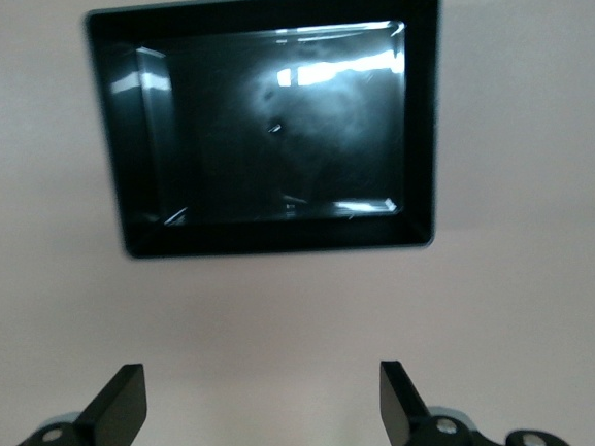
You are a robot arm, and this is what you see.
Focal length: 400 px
> What's the depth of the surface at 328,6 in this frame?
1. 383 millimeters
2. 788 millimeters
1.
> What's the depth of the surface at 559,24 in this frame?
1. 428 millimeters
2. 694 millimeters
1.
> What's the depth of the surface at 290,19 in this frame?
1. 173 millimeters
2. 267 millimeters
3. 414 millimeters
4. 640 millimeters
3.
> What's the depth of the surface at 569,140 in this frame?
1. 460 millimeters
2. 906 millimeters
3. 1785 millimeters
4. 234 millimeters
1.
> What's the depth of the surface at 217,173 in this frame?
1. 1062 millimeters
2. 490 millimeters
2.
> What's the depth of the surface at 111,430 in this frame?
1. 120 millimeters
2. 234 millimeters
1.
> From the camera's point of view, is the surface at 39,294 more than 230 millimeters away?
1. No
2. Yes
2.
